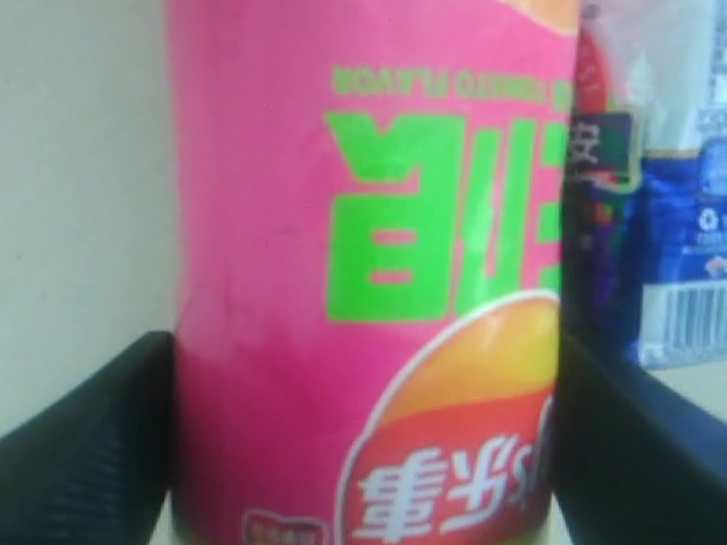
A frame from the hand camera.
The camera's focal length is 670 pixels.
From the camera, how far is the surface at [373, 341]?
approximately 8.4cm

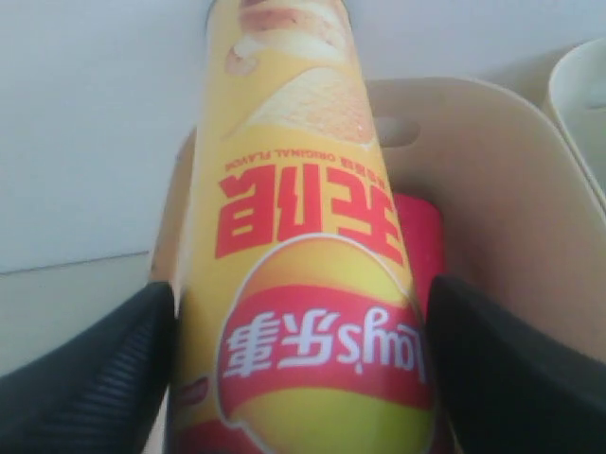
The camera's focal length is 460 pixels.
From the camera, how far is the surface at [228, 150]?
approximately 12.7cm

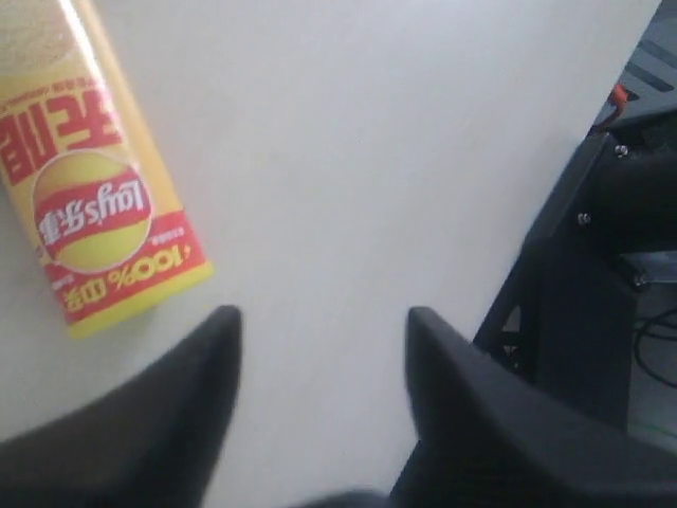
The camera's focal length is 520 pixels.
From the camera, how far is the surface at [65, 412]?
approximately 26.1cm

